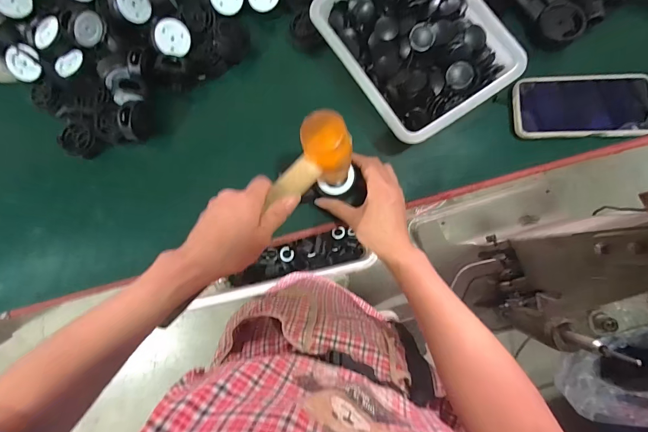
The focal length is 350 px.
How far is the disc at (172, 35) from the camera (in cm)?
49.4
